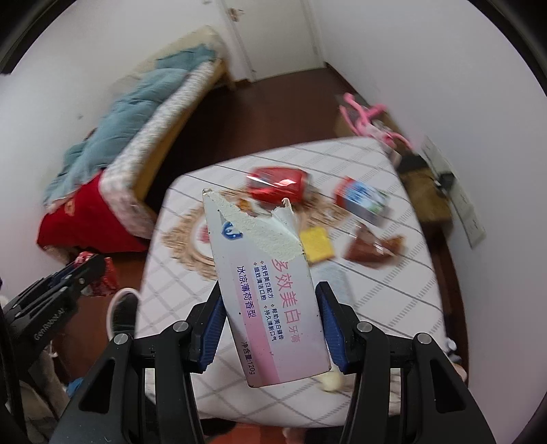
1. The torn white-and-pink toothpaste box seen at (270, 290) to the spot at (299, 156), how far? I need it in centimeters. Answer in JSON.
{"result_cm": 41.8}
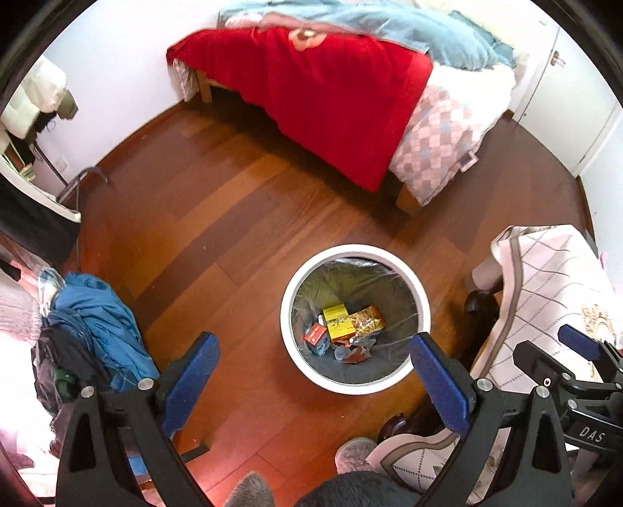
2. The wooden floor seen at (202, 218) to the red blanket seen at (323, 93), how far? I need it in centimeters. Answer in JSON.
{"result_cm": 56.1}
